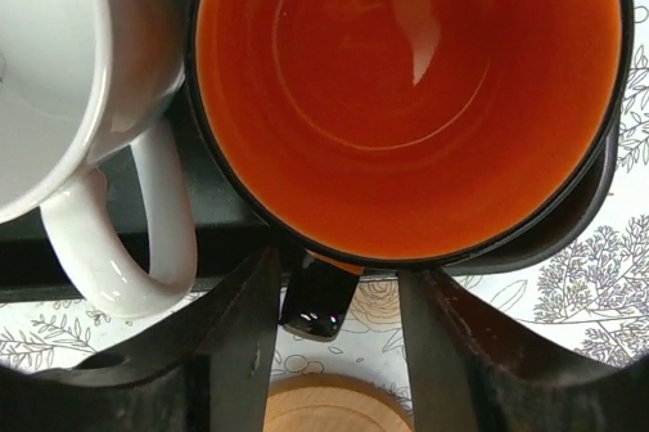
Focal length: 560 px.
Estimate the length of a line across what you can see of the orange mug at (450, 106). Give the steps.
Actual size ≈ 8.5 cm
Opposite edges: (194, 106), (618, 106)
Size in the image = 618 - 194 = 424 px
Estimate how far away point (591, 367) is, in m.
0.07
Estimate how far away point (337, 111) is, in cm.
17.2
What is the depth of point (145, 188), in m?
0.17
